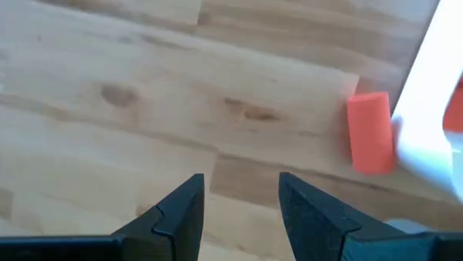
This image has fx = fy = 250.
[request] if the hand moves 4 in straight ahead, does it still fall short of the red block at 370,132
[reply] No
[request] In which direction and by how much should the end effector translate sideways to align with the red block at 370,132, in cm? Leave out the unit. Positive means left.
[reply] -10.4
